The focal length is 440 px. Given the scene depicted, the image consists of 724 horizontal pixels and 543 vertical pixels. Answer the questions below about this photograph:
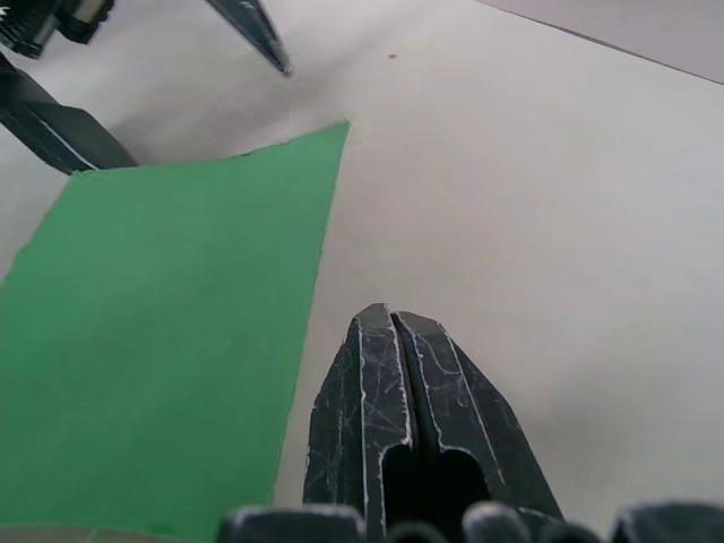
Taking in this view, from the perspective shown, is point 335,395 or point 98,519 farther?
point 98,519

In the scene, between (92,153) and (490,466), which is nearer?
(490,466)

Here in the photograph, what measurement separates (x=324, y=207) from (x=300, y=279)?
34 millimetres

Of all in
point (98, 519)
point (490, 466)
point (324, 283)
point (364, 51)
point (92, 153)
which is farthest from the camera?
point (364, 51)

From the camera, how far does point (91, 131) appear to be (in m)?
0.17

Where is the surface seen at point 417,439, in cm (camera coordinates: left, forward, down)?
(-0.7, 5.9, 2.3)

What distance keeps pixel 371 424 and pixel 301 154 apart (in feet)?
0.46

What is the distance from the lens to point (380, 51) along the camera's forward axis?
214 mm

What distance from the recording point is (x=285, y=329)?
0.397ft

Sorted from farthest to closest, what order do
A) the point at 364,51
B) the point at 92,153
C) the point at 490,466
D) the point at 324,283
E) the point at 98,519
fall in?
the point at 364,51, the point at 92,153, the point at 324,283, the point at 98,519, the point at 490,466

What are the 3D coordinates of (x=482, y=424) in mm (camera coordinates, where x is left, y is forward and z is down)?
(-17, 62, 22)

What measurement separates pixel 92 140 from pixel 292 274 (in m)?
0.11

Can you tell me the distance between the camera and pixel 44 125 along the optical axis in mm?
159

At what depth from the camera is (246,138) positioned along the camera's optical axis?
7.47 inches

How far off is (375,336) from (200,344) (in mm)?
64

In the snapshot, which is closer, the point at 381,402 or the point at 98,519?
the point at 381,402

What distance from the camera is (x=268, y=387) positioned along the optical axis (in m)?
0.11

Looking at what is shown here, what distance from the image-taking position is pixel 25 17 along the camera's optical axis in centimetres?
15.8

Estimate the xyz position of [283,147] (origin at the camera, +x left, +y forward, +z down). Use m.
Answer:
(0.033, 0.182, -0.050)

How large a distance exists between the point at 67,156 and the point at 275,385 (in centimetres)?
12.5

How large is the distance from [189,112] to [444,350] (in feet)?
0.61

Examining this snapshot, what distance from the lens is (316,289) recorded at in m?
0.13

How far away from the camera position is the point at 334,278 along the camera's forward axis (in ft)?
0.45
